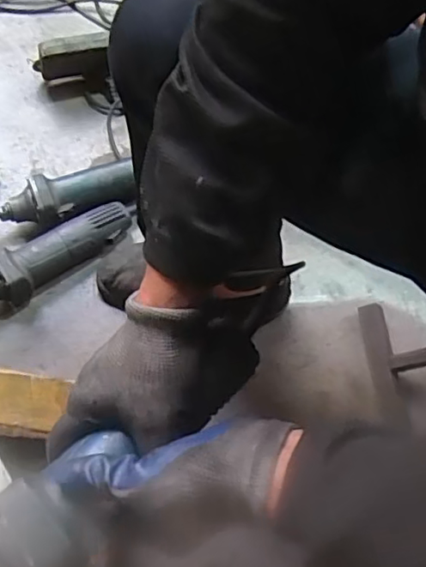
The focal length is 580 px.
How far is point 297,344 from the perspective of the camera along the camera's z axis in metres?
0.799

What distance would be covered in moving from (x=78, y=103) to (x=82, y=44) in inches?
4.09

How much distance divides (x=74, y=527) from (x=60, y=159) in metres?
0.652

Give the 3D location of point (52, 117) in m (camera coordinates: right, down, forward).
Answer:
(-0.267, -0.275, 0.919)

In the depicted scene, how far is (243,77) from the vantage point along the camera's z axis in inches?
13.23

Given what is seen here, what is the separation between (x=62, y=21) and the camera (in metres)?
1.002

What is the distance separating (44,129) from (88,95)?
0.325 ft

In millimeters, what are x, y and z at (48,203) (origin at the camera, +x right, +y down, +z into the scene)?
(-232, -113, 782)

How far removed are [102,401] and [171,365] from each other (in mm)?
58

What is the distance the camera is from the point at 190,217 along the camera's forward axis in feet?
1.144

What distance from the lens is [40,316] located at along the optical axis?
0.763 meters

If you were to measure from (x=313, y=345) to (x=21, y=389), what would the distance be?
1.275ft

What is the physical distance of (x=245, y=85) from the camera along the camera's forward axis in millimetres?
338

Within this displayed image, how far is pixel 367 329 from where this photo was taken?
2.623 ft

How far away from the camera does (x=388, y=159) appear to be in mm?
360

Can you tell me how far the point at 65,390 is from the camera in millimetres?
627

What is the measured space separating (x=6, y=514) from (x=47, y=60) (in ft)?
2.405

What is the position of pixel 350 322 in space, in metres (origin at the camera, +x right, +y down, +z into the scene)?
(0.184, 0.050, 0.806)
